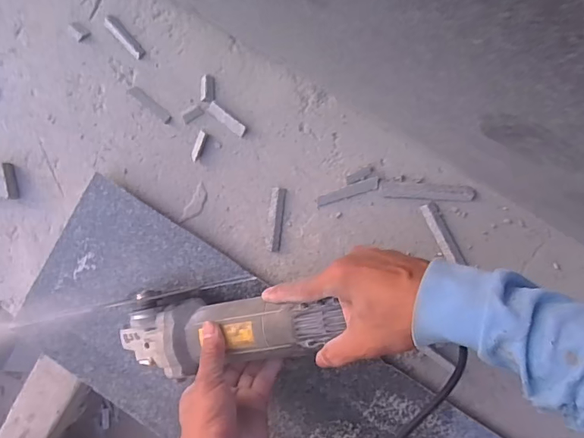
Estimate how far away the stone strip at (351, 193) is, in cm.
47.8
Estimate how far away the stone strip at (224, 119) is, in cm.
49.5
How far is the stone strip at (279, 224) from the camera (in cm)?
49.5
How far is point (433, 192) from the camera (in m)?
0.463
